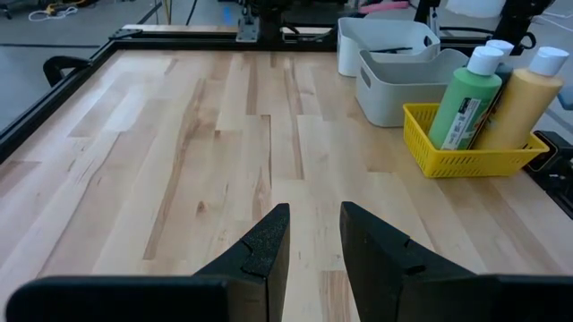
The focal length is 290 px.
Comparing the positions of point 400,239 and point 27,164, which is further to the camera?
point 27,164

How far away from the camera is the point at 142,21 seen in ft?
11.34

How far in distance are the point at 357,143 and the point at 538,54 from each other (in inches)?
9.08

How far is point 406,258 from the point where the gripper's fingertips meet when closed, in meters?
0.05

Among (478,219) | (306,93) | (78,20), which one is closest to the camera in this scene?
(478,219)

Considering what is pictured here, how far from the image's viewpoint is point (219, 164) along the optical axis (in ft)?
1.32

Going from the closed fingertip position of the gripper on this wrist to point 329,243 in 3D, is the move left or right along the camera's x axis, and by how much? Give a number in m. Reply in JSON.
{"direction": "right", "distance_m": 0.032}

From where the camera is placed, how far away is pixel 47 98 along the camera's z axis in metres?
0.49

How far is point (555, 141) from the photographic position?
0.37 m

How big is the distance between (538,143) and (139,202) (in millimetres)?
500

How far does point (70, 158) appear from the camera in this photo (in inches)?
15.83

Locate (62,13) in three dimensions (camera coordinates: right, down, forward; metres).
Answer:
(-2.799, -1.855, 3.544)

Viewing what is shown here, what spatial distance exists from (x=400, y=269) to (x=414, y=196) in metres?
0.34

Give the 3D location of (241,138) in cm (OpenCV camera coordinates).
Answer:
(-7.4, -4.0, 44.8)

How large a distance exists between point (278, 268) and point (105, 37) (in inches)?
154.59

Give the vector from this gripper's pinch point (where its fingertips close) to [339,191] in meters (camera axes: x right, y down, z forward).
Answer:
(0.055, 0.016, 0.261)

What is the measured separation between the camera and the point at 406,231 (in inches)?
12.80

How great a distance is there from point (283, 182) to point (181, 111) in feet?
0.80

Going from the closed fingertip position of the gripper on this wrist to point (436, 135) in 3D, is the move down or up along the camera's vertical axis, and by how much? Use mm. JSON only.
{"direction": "up", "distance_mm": 55}

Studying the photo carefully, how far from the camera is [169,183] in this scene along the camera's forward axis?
0.37m

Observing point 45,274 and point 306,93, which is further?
point 306,93

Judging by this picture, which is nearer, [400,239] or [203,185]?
[400,239]

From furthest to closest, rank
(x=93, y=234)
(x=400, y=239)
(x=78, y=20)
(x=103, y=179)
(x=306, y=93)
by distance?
(x=78, y=20)
(x=306, y=93)
(x=103, y=179)
(x=93, y=234)
(x=400, y=239)

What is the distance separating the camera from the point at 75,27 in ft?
10.86

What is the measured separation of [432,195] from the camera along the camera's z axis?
1.210 feet

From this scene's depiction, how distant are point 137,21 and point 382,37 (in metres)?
3.79

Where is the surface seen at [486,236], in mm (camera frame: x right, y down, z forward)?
(222, 82, 322)
